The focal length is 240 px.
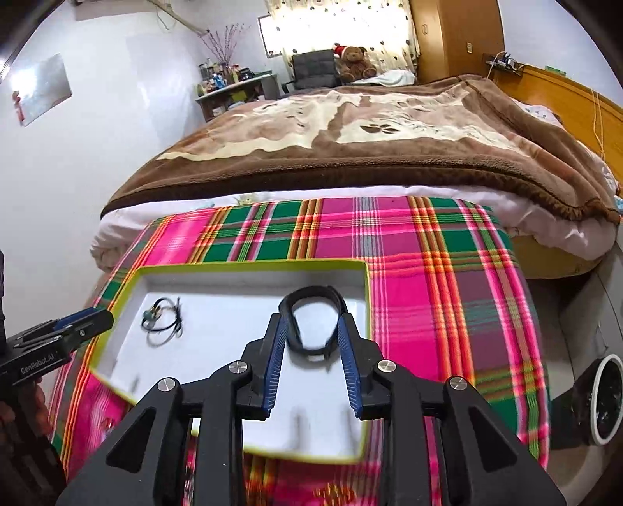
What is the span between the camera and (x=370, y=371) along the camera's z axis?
0.075 m

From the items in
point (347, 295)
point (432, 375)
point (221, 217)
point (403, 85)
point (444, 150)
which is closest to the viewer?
point (432, 375)

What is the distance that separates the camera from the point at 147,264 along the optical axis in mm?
306

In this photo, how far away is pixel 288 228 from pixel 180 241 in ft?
0.569

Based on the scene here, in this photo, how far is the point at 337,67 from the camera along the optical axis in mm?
1692

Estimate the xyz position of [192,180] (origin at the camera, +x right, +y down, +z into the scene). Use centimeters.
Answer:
(-27.9, -19.3, 50.3)

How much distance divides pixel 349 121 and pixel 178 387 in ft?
3.074

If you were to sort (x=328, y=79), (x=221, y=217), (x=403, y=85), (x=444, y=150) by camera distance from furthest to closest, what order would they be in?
(x=328, y=79)
(x=403, y=85)
(x=444, y=150)
(x=221, y=217)

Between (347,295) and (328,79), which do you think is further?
(328,79)

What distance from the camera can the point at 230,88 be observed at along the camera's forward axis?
1799 mm

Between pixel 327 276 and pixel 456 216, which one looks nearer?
pixel 327 276

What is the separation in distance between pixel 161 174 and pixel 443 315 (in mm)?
794

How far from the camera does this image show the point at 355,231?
0.263 metres

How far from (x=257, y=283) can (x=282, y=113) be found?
1.056m

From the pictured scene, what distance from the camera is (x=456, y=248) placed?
0.711 ft

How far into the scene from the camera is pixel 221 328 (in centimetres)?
20.8

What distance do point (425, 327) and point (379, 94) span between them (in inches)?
58.11

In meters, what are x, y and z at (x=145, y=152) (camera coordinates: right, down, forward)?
(-1.226, -0.817, 1.348)

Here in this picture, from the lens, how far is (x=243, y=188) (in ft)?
1.530

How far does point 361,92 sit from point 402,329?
1589 mm

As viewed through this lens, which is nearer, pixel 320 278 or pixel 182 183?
pixel 320 278

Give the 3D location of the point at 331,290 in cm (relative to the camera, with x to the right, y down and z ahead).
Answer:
(1.8, 2.4, 19.9)

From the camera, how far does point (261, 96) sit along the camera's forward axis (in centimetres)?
182.9
